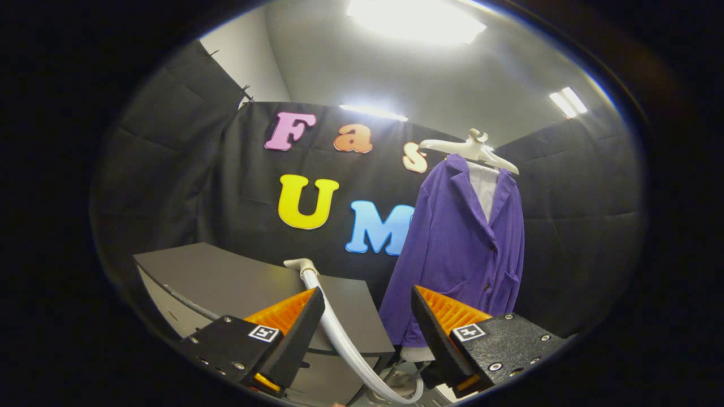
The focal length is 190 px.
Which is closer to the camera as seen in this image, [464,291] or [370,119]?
[464,291]

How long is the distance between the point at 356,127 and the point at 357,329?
113.8 centimetres

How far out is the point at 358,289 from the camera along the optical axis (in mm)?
393

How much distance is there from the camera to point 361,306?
305 millimetres

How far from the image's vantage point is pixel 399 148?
41.80 inches

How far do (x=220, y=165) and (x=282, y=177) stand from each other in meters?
0.422

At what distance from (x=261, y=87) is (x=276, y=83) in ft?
1.403

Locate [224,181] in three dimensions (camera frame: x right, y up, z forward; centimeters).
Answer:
(-78.4, 18.8, 79.2)

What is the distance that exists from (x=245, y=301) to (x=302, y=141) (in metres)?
0.968

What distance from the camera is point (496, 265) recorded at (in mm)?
375

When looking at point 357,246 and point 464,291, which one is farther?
point 357,246

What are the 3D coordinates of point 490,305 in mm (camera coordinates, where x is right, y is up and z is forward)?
(321, -283, 342)

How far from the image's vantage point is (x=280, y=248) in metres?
0.842

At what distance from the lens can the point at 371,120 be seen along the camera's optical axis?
1.071 m

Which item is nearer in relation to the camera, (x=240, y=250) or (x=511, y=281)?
(x=511, y=281)

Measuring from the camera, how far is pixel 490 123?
2.058 m

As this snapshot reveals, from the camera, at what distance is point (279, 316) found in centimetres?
8.9
